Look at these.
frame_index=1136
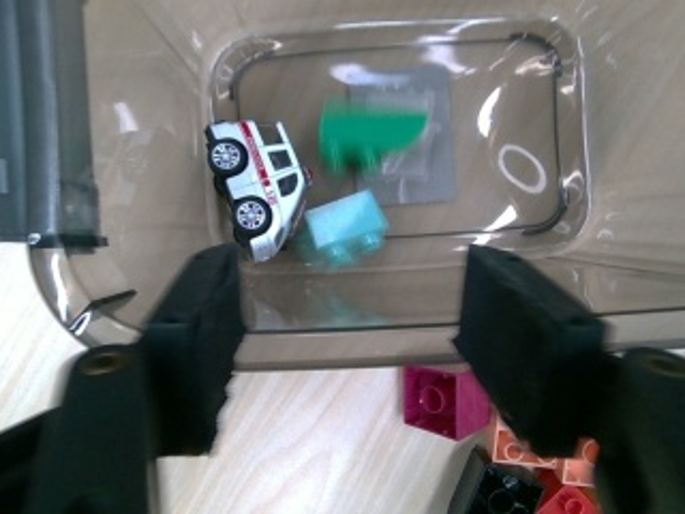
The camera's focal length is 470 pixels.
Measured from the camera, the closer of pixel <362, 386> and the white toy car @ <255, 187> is the white toy car @ <255, 187>.
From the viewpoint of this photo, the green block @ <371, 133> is 0.23 meters away.
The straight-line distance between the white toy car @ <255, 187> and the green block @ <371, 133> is 0.07 meters.
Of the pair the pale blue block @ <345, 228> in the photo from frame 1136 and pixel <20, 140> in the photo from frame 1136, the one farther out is the pale blue block @ <345, 228> in the photo from frame 1136.
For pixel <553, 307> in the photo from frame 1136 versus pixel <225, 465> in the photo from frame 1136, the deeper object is pixel <225, 465> in the photo from frame 1136.
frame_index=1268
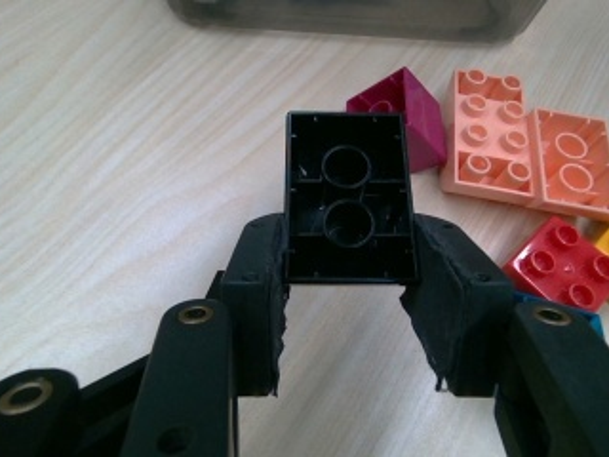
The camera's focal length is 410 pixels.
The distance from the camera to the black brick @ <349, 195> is 0.10 meters.
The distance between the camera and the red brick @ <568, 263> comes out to 0.15 meters.
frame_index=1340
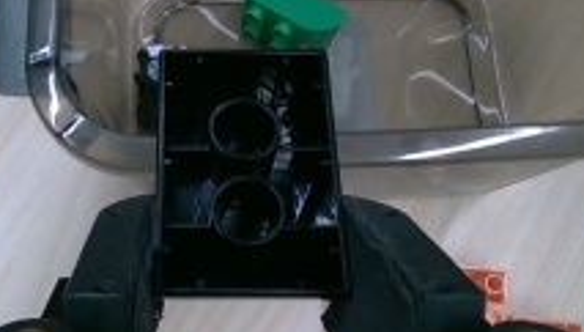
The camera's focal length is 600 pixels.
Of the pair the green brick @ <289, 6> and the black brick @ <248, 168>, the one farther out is the green brick.
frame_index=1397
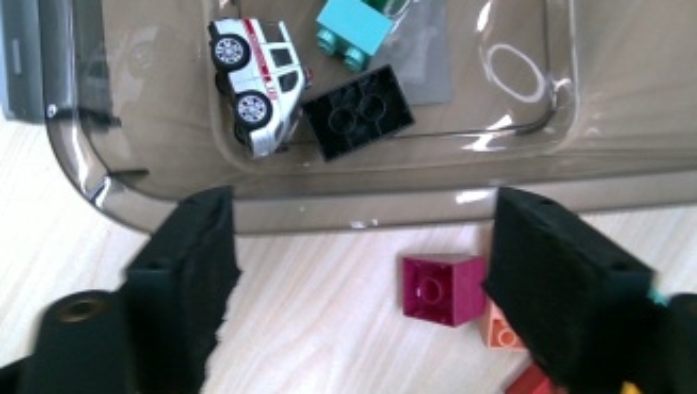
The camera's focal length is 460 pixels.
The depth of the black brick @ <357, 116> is 0.23 meters.
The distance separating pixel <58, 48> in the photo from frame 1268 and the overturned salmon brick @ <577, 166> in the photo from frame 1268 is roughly 0.25 meters.
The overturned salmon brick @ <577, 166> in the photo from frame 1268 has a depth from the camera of 0.16 meters.
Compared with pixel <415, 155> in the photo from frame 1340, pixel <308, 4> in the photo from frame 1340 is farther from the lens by 0.12 meters.
